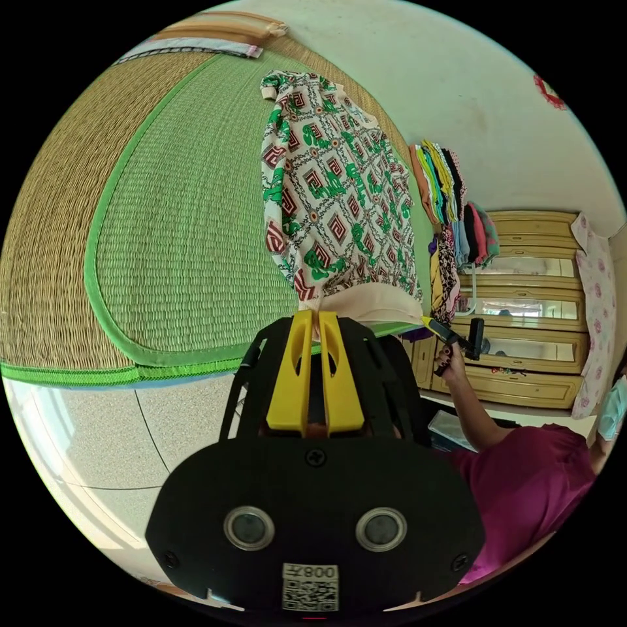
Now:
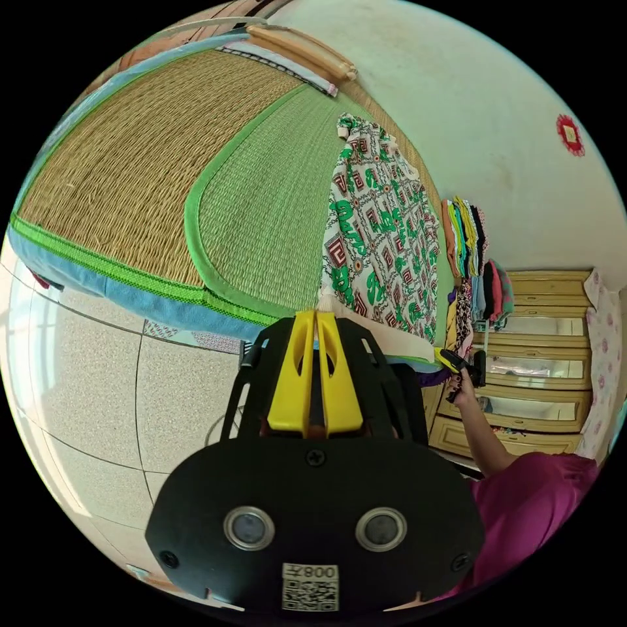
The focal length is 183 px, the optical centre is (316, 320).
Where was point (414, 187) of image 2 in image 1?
[373, 136]
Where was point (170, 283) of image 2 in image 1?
[108, 372]
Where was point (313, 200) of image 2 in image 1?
[231, 196]
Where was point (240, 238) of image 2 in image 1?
[148, 294]
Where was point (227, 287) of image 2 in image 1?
[156, 354]
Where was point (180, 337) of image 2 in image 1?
hidden
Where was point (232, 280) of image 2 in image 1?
[157, 345]
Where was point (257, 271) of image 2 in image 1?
[180, 322]
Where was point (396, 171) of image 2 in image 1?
[347, 121]
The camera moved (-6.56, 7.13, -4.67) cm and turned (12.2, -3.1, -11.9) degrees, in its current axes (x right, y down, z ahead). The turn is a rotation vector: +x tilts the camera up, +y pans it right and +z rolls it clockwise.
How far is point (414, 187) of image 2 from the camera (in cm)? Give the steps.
Same point in image 1: (373, 136)
Lens distortion: too large to triangulate
Estimated depth ≈ 61.0 cm
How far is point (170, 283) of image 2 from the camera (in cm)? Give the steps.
Same point in image 1: (108, 372)
Lens distortion: too large to triangulate
Estimated depth ≈ 15.7 cm
